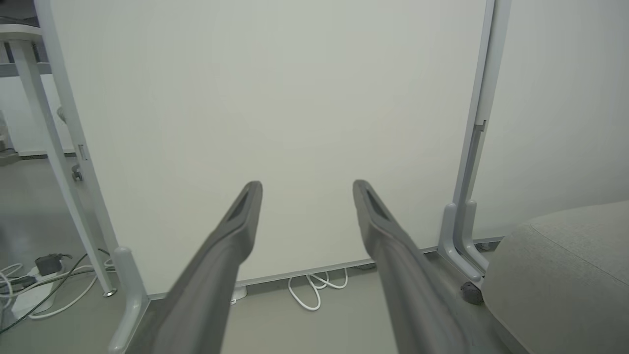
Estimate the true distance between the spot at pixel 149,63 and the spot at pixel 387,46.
528 mm
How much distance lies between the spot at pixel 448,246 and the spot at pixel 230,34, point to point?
890 mm
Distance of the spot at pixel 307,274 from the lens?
744 mm
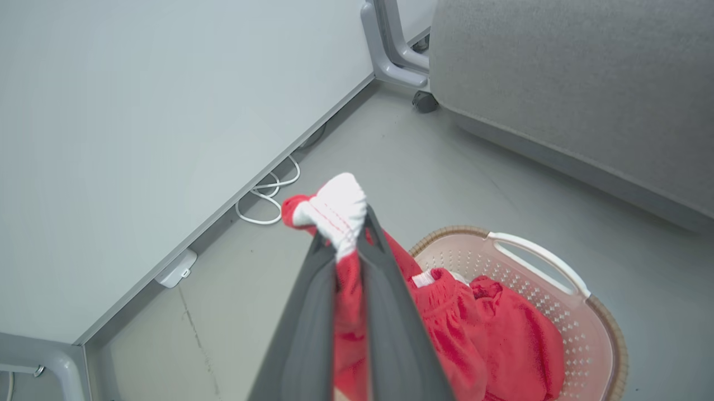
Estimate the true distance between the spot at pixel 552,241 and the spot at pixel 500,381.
271 mm
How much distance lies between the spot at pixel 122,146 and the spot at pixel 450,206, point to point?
588 mm
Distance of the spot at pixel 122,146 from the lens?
427 mm
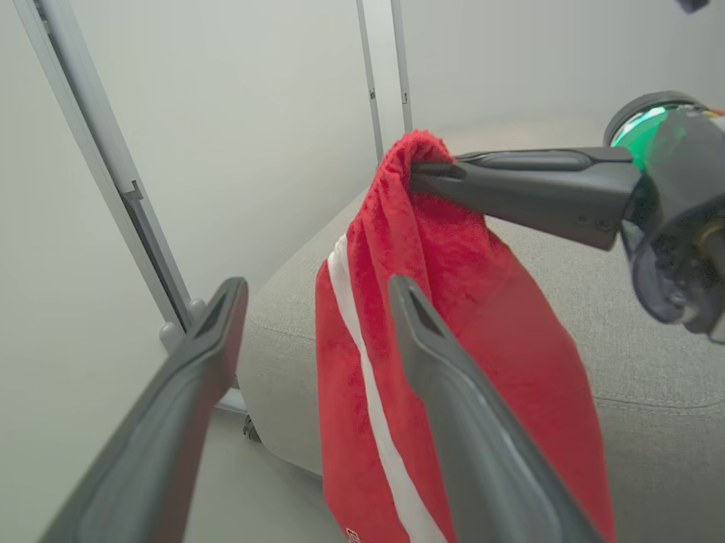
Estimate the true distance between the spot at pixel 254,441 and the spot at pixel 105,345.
330 mm
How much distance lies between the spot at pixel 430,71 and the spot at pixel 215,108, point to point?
860 mm
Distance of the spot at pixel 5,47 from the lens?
404 mm
